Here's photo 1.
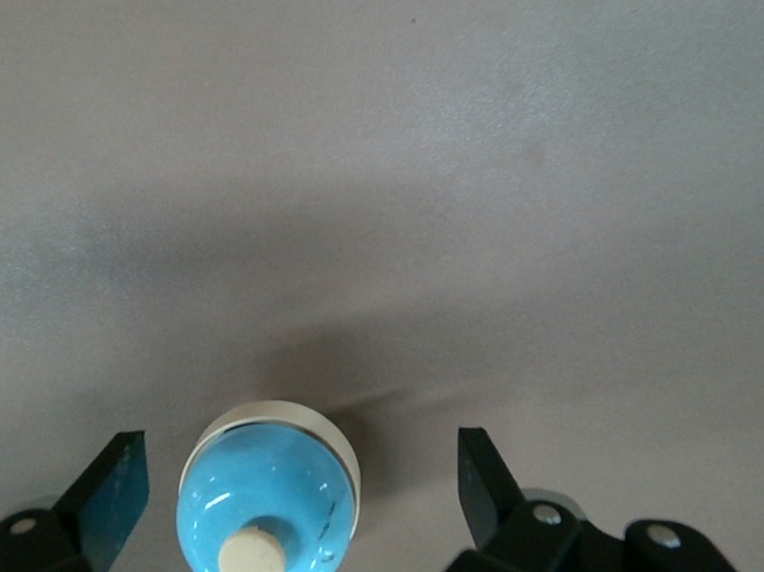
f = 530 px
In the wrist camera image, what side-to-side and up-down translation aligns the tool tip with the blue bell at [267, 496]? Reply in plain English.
Go 1.0 cm to the left and 1.5 cm down.
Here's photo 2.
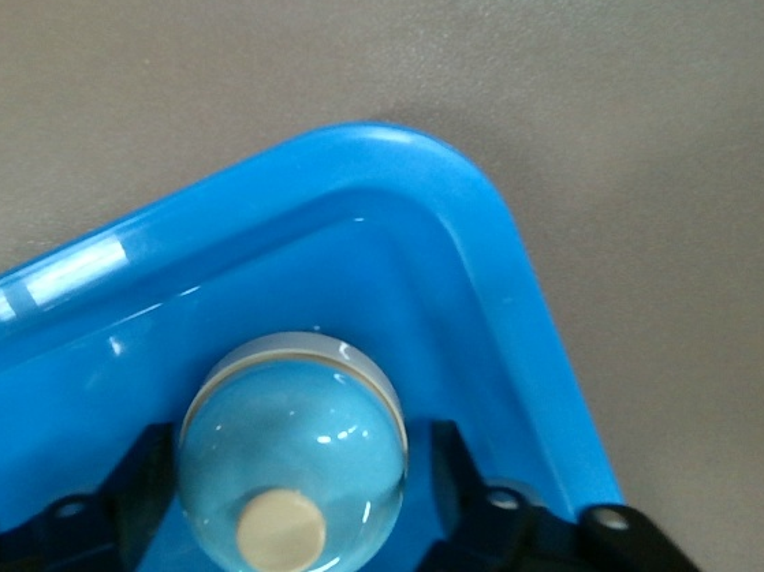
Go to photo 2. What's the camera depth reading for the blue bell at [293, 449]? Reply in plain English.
I'd estimate 11.5 cm.
